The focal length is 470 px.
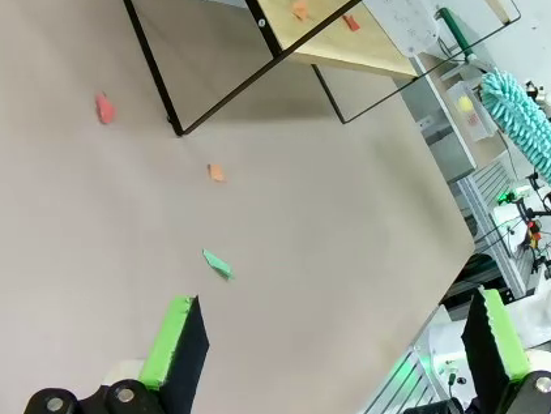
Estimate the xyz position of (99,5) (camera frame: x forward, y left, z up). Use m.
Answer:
(0.484, 0.204, 0.227)

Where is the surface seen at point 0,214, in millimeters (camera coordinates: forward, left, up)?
(321, 210, -9)

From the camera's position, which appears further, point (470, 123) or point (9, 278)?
point (470, 123)

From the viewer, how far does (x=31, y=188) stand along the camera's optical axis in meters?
0.349

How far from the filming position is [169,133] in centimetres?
49.5

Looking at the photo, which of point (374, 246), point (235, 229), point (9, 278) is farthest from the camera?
point (374, 246)

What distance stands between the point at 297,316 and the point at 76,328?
0.862 feet

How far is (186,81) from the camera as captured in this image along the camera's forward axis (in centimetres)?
55.1

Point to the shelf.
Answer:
(316,9)

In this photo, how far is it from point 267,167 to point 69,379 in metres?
0.367

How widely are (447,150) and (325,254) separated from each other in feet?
8.107

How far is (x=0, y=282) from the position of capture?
30.1 cm

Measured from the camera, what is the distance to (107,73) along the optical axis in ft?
1.505

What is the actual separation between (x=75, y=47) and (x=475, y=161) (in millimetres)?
1768

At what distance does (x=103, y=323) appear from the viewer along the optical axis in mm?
354

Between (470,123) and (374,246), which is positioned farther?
(470,123)

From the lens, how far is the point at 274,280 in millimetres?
527

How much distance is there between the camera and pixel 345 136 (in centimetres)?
80.9
